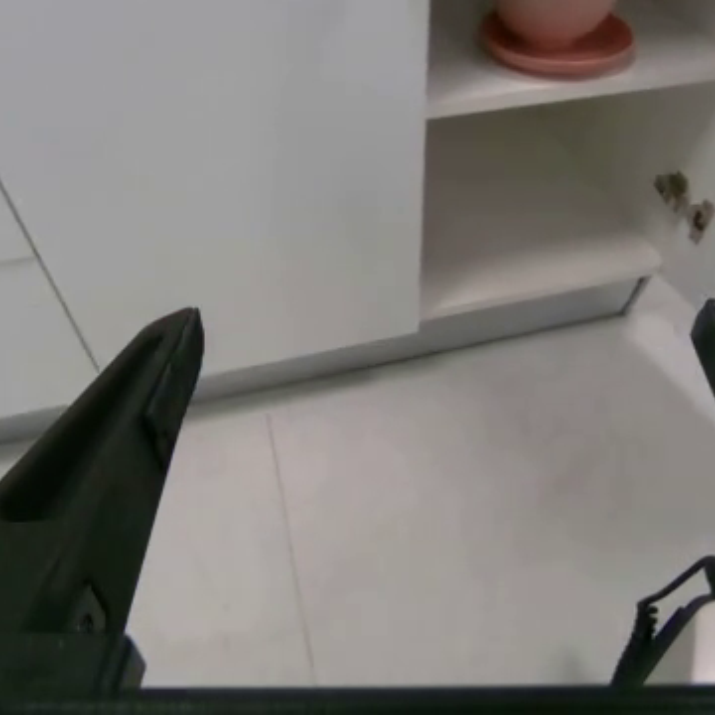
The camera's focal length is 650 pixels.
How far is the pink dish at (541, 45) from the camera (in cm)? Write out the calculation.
Real size ≈ 16.1 cm
Opposite edges: (483, 45), (634, 47)
Size in the image = √((634 − 483)² + (47 − 45)²) = 151 px
Distance from the camera = focal length × real size / size in the image = 650 × 16.1 / 151 = 69.3 cm
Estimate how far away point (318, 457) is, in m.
0.836
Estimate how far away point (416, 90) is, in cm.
60.3
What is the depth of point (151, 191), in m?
0.597
